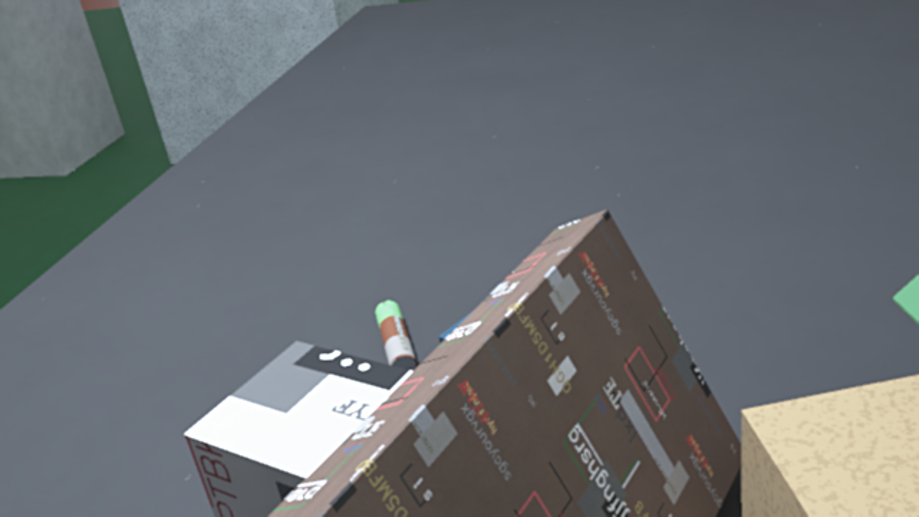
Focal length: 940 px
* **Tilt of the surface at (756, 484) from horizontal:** 90 deg
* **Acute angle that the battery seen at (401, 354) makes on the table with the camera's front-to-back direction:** 8 deg
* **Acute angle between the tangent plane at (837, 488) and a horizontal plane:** 0 deg
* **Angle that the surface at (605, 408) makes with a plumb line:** 27 deg
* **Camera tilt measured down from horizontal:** 28 deg
